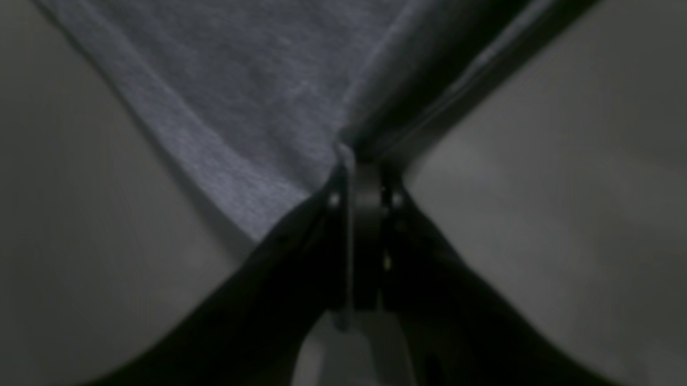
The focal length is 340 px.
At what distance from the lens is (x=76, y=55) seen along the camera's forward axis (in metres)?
0.18

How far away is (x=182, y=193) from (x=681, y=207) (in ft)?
0.63

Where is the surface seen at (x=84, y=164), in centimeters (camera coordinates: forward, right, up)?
(18.0, -13.0, 1.4)

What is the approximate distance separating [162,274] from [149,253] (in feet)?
0.04

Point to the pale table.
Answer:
(583, 225)

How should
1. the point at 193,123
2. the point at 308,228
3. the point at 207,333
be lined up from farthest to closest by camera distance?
the point at 193,123
the point at 308,228
the point at 207,333

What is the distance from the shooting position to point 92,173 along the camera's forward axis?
0.18m

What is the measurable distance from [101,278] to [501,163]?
0.20m

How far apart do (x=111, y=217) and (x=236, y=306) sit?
0.480 feet

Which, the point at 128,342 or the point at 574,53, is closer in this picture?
the point at 574,53

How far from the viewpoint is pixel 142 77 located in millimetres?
161

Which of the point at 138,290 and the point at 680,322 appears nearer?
the point at 680,322

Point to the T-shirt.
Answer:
[249,74]

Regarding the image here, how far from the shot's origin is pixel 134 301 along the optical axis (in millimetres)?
170

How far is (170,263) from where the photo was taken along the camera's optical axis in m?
0.16

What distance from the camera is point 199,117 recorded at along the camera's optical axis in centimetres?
15.2

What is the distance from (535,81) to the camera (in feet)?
0.39

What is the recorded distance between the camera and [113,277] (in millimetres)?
175

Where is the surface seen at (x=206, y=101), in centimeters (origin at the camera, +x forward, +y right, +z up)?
(15.1, -5.8, 3.9)
